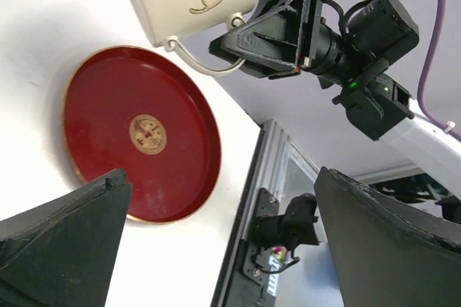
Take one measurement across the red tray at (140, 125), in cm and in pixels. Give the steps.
Real span ≈ 29.6 cm
Edges: (72, 77), (212, 189)
Span in the image = sqrt((212 - 72)^2 + (189 - 77)^2) = 179 px
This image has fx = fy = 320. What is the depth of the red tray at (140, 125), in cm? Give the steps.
Distance from the camera = focal length * real span / span in the image = 320 * 29.6 / 179 = 52.9 cm
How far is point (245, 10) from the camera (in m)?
0.311
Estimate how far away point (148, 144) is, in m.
0.540
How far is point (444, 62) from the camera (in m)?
0.601
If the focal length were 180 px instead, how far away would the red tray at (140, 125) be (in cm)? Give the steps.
Distance from the camera = focal length * real span / span in the image = 180 * 29.6 / 179 = 29.8 cm
